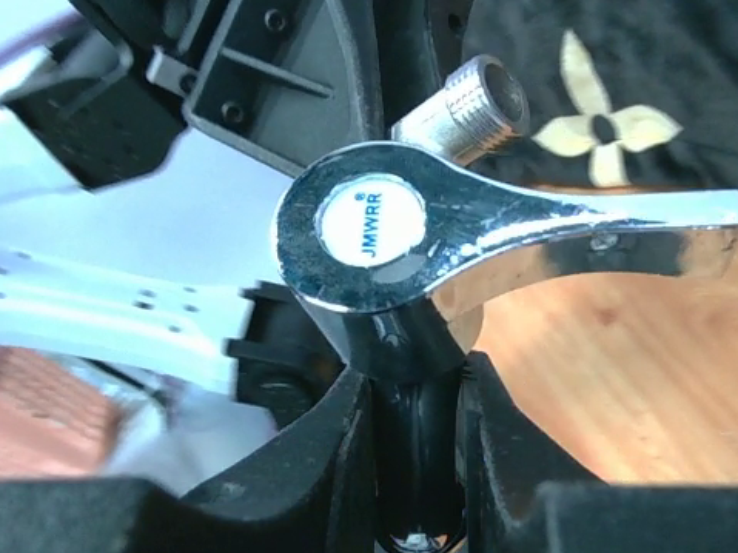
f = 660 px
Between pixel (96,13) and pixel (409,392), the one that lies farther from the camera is pixel (96,13).
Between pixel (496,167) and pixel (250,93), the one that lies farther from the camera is pixel (496,167).
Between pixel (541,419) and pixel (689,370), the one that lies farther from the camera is pixel (541,419).
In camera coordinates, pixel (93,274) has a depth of 47 centimeters.
